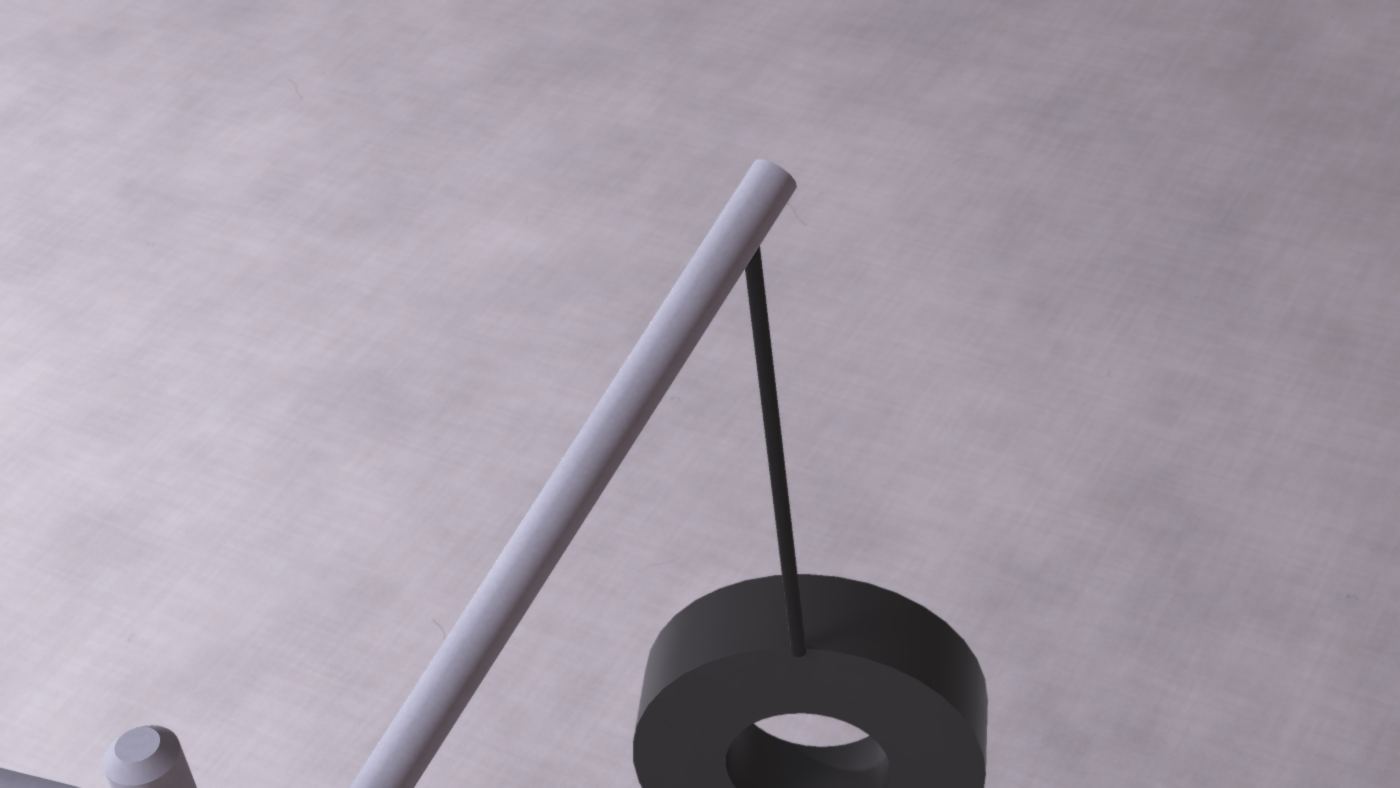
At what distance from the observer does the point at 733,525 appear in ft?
2.63

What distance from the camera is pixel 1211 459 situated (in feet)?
2.63

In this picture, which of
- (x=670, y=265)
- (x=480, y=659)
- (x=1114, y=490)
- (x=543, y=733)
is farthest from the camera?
(x=670, y=265)

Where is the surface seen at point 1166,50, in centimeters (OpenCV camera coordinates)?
(19.6, -14.4, 99.0)

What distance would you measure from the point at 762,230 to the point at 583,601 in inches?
16.93

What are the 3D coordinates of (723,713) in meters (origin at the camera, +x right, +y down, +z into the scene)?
(0.004, 0.061, 0.448)

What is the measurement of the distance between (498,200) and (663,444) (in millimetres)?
171

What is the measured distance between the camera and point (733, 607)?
1.464 feet

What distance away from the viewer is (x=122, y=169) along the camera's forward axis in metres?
1.01

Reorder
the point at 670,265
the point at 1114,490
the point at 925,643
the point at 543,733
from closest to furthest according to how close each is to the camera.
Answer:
1. the point at 925,643
2. the point at 543,733
3. the point at 1114,490
4. the point at 670,265

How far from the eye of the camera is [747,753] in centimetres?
47.1

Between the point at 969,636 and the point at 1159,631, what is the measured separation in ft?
0.20

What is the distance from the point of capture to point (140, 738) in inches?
11.54

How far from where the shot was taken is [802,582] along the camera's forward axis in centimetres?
44.6

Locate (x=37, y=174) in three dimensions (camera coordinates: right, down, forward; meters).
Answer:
(-0.284, -0.094, 1.011)

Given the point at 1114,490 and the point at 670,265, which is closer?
the point at 1114,490

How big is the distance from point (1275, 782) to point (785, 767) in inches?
10.67

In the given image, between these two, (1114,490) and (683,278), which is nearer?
(683,278)

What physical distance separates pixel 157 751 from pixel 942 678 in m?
0.19

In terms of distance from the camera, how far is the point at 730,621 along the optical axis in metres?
0.44

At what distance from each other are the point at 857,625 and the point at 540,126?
588 millimetres

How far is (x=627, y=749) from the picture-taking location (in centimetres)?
73.2

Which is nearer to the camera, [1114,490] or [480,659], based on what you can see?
[480,659]
